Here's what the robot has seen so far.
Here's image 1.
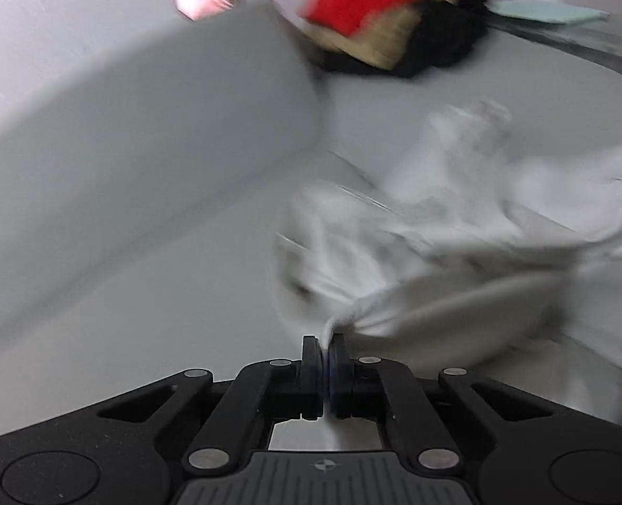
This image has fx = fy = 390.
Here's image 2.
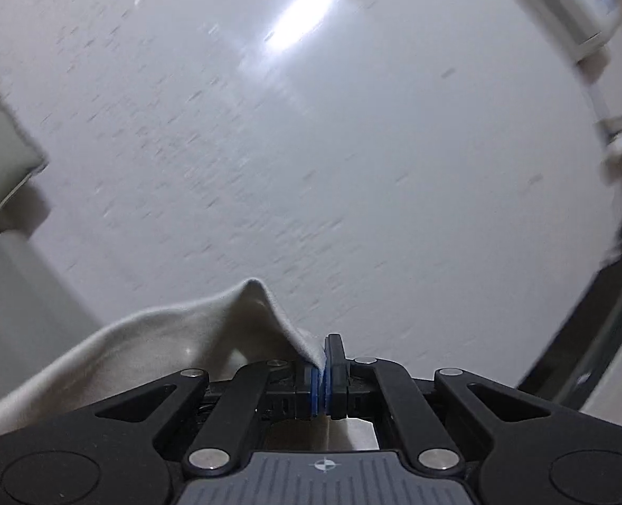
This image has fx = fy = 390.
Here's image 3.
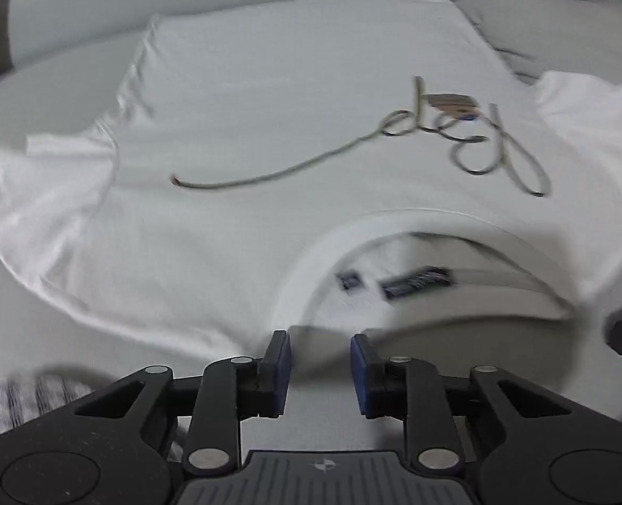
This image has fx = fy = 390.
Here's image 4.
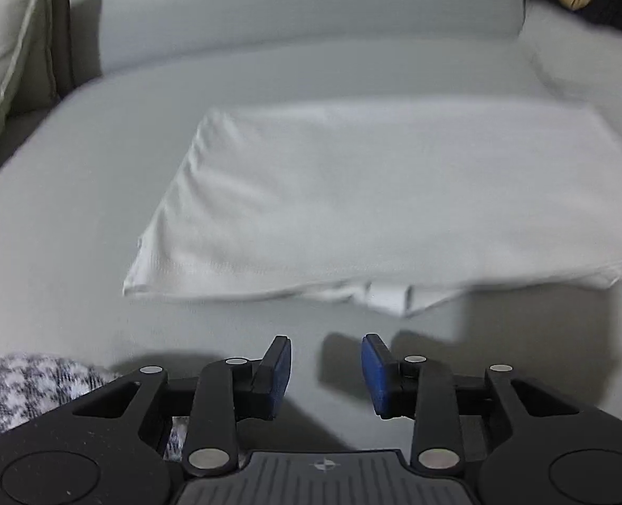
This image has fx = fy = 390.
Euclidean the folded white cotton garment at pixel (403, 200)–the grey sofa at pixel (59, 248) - 28.6 centimeters
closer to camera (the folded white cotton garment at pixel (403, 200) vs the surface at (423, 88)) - the folded white cotton garment at pixel (403, 200)
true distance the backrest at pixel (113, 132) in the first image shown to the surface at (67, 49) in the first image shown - 20.3 centimeters
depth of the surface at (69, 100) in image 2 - 77.0 centimeters
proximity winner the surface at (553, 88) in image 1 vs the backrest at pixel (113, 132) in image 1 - the surface at (553, 88) in image 1
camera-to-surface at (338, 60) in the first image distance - 49.1 centimeters
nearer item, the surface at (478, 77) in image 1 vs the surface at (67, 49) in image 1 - the surface at (478, 77) in image 1
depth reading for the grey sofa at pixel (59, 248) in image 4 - 29.1 centimeters
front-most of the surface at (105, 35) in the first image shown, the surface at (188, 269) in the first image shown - the surface at (188, 269) in the first image shown
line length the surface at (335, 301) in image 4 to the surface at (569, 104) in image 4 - 39.8 centimeters
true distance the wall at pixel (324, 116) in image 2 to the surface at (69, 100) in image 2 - 62.7 centimeters
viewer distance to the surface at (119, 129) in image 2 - 79.1 centimeters
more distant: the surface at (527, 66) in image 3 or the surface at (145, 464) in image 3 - the surface at (527, 66) in image 3
